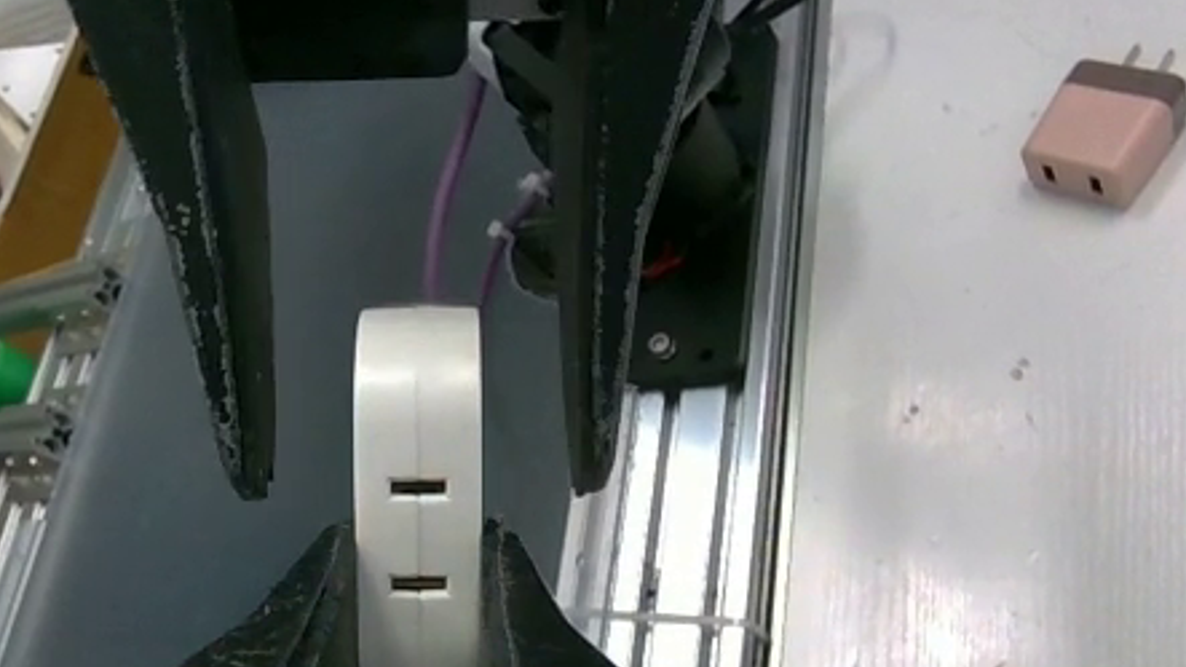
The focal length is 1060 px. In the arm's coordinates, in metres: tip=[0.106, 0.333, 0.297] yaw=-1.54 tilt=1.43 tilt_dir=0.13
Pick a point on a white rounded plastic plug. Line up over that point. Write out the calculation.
White rounded plastic plug: pixel (418, 499)
Going straight down, the gripper lands at: (422, 547)
Gap right in the image ~ 0.008 m
Gap up in the image ~ 0.001 m
Image right, in the arm's axes = (cos(yaw), sin(yaw)) = (cos(-1.54), sin(-1.54)) = (0.031, -1.000)
Image up, in the arm's axes = (-sin(yaw), cos(yaw)) = (1.000, 0.031)
Move = gap right * image right + gap up * image up = 0.008 * (0.031, -1.000) + 0.001 * (1.000, 0.031) = (0.001, -0.008) m
New position = tip + move = (0.106, 0.333) + (0.001, -0.008) = (0.107, 0.325) m
Length of the move = sqrt(0.001**2 + (-0.008)**2) = 0.008 m
Lined up before the move (within 0.02 m)? 0.008 < 0.02, so yes
